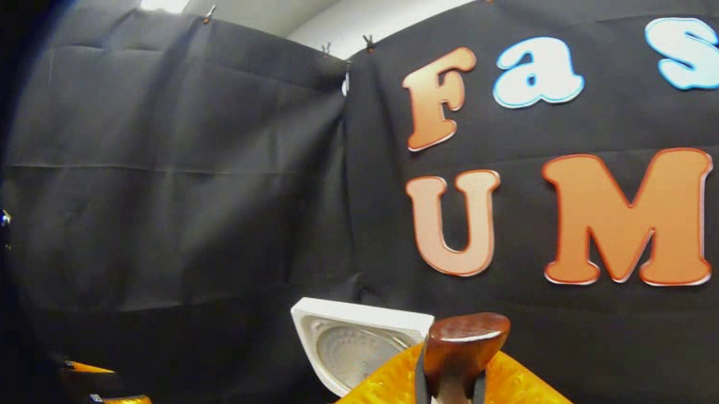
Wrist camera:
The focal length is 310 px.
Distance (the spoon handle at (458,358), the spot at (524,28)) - 90.1 centimetres
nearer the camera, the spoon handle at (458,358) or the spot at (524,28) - The spoon handle at (458,358)
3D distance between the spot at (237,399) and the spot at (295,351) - 32.9 centimetres
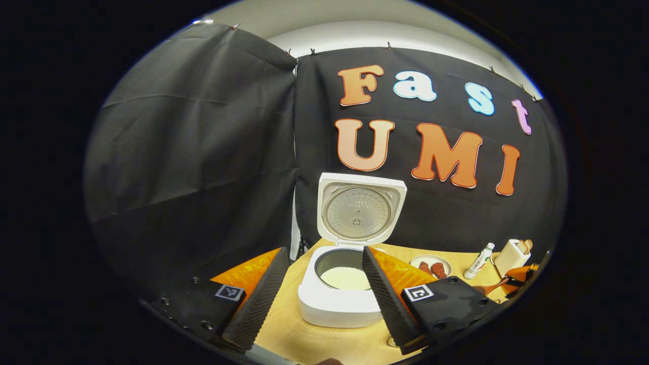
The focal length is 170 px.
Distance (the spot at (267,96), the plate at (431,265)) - 127.6 centimetres
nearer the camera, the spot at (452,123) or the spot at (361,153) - The spot at (452,123)
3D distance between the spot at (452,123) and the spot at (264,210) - 113.2 centimetres
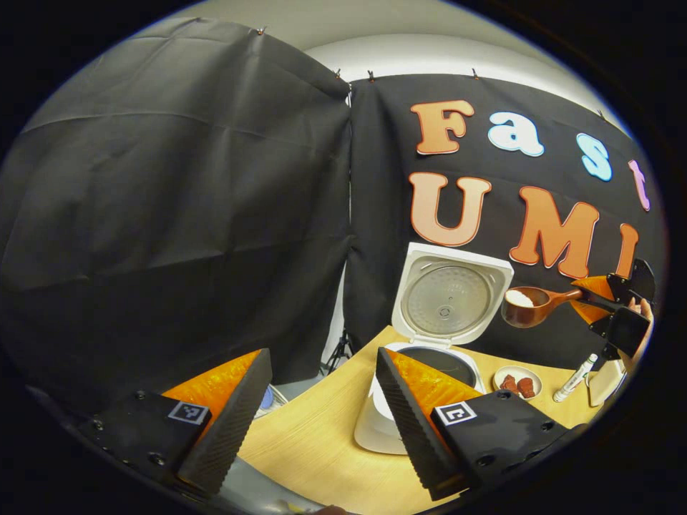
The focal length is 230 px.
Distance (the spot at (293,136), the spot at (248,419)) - 86.6 centimetres
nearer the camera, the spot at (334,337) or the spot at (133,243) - The spot at (133,243)
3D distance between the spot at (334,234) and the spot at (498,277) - 77.6 centimetres
